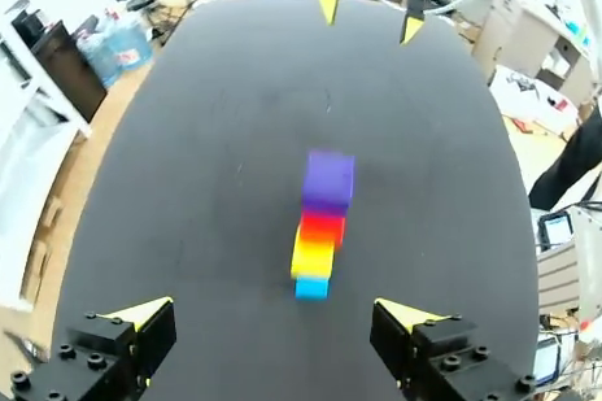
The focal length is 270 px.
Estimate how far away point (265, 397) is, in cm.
23.4
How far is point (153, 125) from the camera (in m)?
0.396
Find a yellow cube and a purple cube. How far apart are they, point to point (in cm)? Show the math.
Yellow cube: pixel (313, 258), depth ≈ 20.5 cm
Purple cube: pixel (330, 171), depth ≈ 19.9 cm
Gap in the image plane ≈ 6.7 cm
Depth gap = 20.5 − 19.9 = 0.6 cm
Straight-line distance = √(gap in the image plane² + depth gap²) = √(6.7² + 0.6²) = 6.7 cm
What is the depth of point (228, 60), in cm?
44.9
